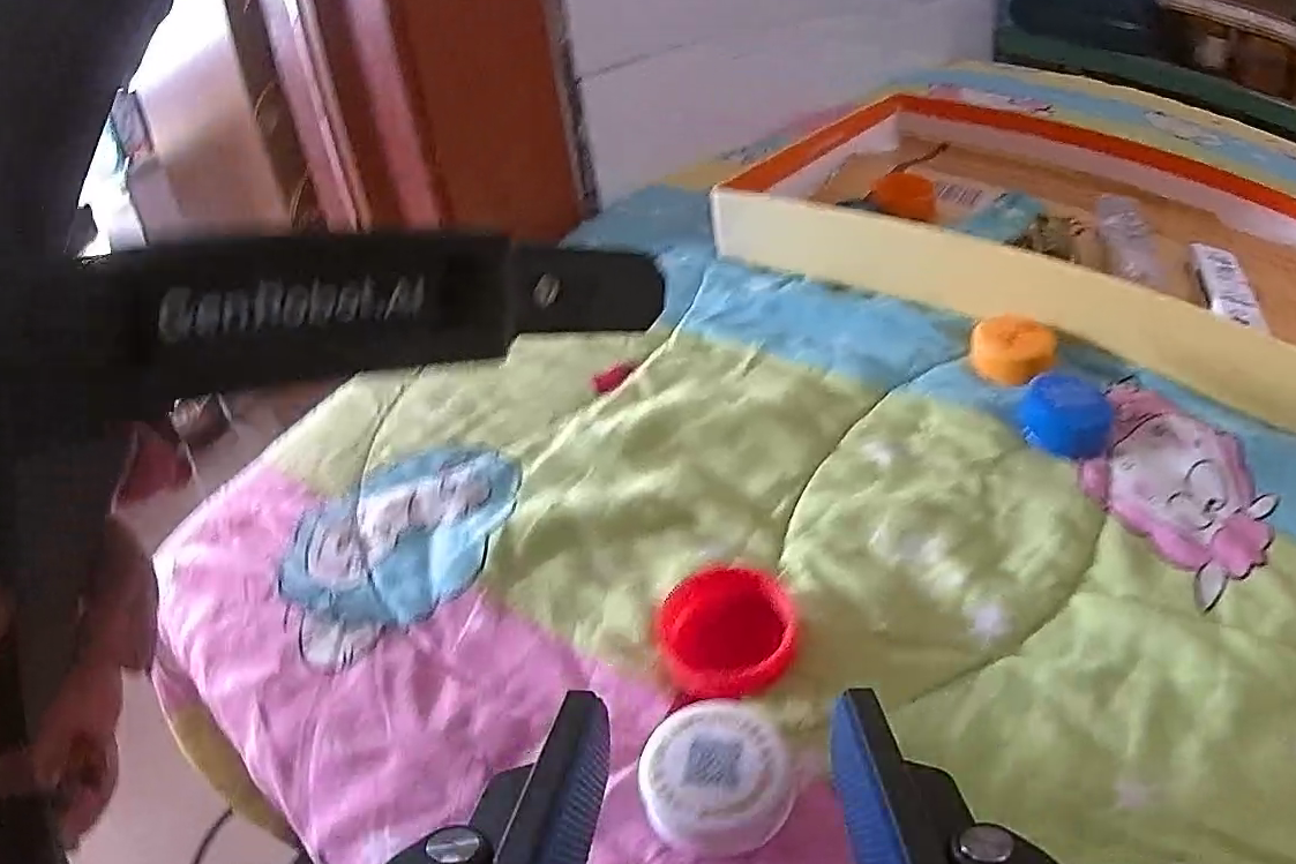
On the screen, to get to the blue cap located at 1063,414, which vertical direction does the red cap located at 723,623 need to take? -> up
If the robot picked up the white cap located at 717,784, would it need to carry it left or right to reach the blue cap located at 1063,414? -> right
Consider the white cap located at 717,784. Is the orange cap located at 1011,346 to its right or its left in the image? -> right
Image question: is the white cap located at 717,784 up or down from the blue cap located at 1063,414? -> down
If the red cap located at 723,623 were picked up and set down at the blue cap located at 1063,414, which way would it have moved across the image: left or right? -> right
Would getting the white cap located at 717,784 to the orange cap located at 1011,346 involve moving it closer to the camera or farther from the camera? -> farther
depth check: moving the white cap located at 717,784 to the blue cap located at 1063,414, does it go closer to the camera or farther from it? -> farther
